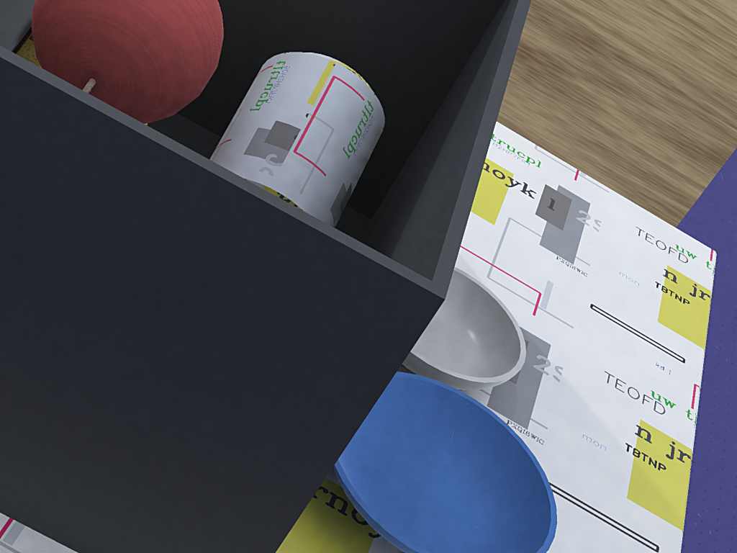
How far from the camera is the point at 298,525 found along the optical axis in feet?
2.029

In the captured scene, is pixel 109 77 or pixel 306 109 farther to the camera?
pixel 306 109

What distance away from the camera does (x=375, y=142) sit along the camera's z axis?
0.685m

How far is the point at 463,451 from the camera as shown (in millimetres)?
689

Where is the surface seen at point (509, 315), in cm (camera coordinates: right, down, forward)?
(6.9, 1.9, 76.1)

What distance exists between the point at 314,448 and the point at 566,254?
397mm

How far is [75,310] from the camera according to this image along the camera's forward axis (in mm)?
499

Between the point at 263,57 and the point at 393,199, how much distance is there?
100 mm

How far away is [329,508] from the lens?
63.4cm

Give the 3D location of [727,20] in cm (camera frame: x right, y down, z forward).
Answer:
(25.2, -18.0, 108.5)

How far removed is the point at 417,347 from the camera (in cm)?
73.8

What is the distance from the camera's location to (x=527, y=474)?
0.680 meters

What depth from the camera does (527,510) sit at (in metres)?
0.668

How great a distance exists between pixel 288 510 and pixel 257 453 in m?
0.025

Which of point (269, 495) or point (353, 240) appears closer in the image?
point (353, 240)

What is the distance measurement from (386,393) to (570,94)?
518 mm

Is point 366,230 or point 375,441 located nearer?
point 375,441
